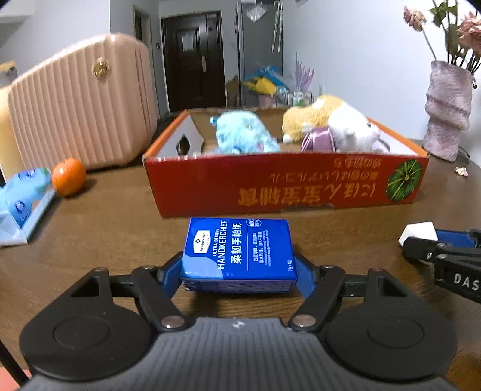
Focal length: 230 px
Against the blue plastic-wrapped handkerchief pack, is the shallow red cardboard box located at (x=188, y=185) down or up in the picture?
up
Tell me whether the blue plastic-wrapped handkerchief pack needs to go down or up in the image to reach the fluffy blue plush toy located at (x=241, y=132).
up
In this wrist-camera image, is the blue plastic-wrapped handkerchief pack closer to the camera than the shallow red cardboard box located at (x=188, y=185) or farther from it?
closer
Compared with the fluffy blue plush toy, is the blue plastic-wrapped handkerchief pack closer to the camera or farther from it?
closer
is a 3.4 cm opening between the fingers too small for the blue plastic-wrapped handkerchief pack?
Yes.
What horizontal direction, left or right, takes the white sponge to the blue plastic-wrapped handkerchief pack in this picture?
left
